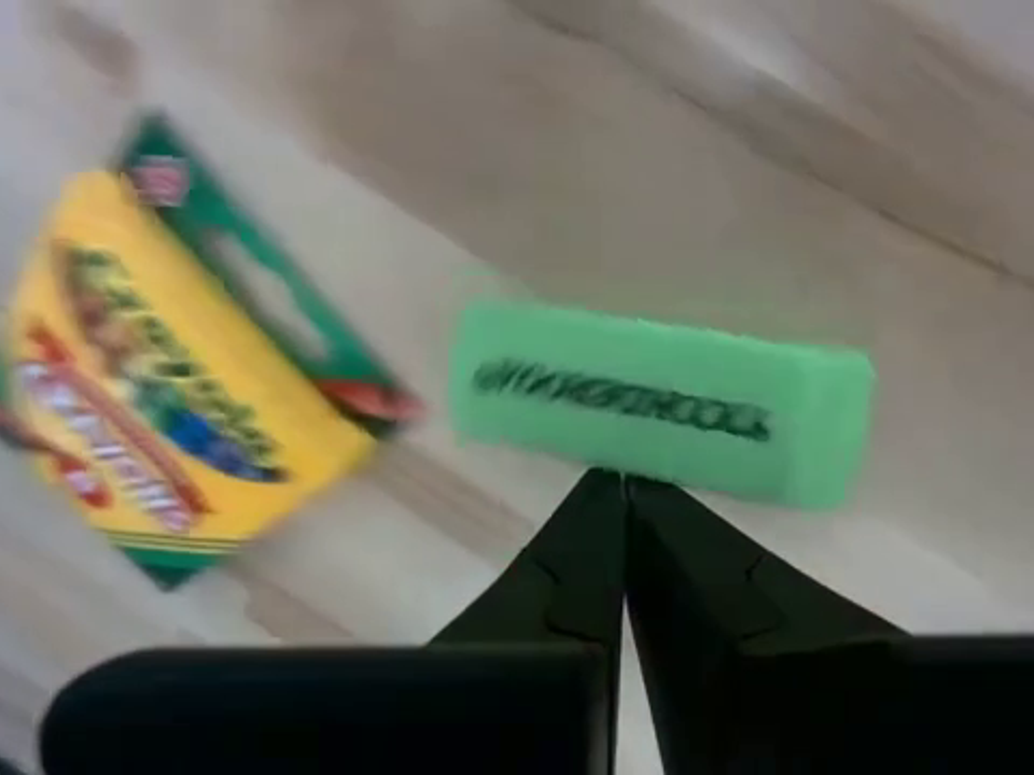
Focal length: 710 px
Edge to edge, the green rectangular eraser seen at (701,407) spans 2.1 centimeters.
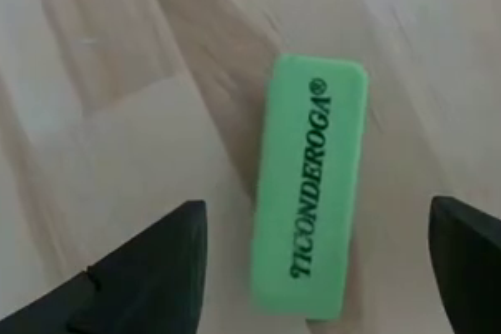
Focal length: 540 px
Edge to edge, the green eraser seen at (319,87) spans 2.1 centimeters.
